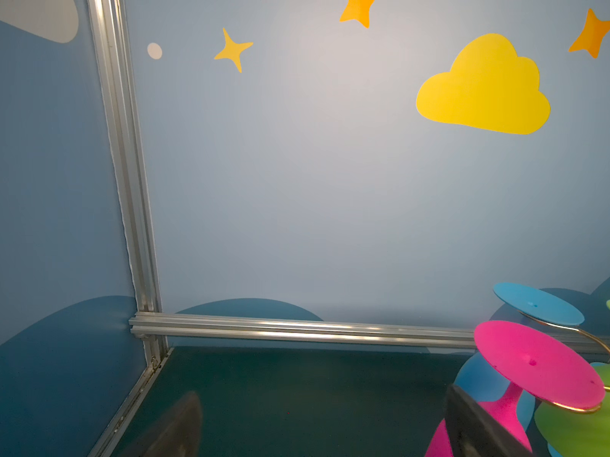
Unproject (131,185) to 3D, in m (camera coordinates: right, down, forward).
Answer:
(-0.296, -0.066, 0.472)

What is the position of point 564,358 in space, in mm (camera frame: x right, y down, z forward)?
(172, 80, 152)

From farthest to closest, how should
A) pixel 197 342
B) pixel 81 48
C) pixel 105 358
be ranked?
pixel 197 342
pixel 105 358
pixel 81 48

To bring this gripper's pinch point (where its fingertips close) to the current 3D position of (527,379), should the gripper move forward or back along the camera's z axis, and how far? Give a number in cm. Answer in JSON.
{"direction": "forward", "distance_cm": 4.8}

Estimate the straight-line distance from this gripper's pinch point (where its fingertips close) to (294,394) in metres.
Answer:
0.423

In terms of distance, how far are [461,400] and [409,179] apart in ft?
1.495

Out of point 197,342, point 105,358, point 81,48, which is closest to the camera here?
point 81,48

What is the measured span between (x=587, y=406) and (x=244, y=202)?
0.470 meters

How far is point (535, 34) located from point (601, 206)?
360mm

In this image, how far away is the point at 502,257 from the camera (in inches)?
21.03

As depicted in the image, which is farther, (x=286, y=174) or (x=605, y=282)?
(x=605, y=282)

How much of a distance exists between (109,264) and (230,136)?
0.967 ft

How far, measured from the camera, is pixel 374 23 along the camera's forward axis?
0.416 meters

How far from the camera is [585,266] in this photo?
1.792 feet

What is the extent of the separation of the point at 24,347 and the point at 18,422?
8.3 centimetres

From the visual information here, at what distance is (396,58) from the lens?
16.89 inches

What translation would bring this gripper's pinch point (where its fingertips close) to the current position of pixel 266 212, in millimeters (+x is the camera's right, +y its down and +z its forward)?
(-76, -84, 406)

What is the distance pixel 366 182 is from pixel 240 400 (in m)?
0.427

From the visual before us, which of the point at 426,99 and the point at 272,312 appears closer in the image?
the point at 426,99

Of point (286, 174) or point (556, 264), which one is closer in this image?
point (286, 174)

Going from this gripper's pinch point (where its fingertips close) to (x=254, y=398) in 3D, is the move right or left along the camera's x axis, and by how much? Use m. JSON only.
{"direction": "left", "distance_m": 0.092}

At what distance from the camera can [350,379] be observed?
1.580 feet

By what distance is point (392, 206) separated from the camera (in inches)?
19.60

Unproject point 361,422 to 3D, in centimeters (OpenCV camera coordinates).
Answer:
(9.9, 31.1, 40.6)

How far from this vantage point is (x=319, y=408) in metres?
0.424

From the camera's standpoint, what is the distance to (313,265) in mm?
529

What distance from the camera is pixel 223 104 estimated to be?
0.443 metres
